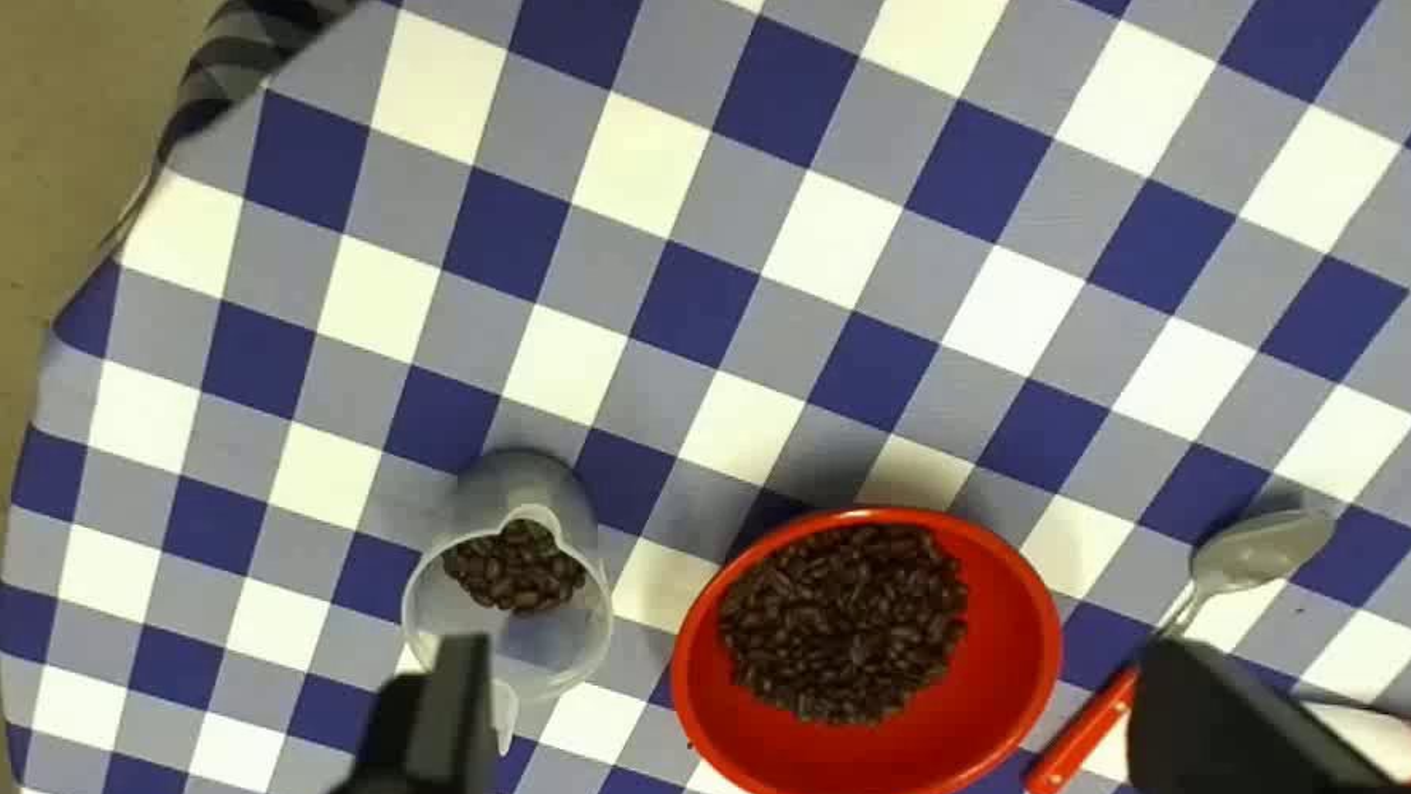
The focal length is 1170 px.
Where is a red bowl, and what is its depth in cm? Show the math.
Position in the image: (809, 766)
Opposite edges: (672, 660), (1059, 660)
Apparent span = 1059 − 672 = 387 px
Actual span ≈ 16.7 cm
Depth = focal length × actual span / apparent span = 1170 × 16.7 / 387 = 50.5 cm
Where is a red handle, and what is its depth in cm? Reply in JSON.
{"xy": [1056, 766], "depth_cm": 58.1}
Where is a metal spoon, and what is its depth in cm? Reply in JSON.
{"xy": [1255, 555], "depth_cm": 50.8}
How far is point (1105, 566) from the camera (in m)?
0.529
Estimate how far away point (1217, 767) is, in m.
0.137
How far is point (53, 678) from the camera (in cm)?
58.1
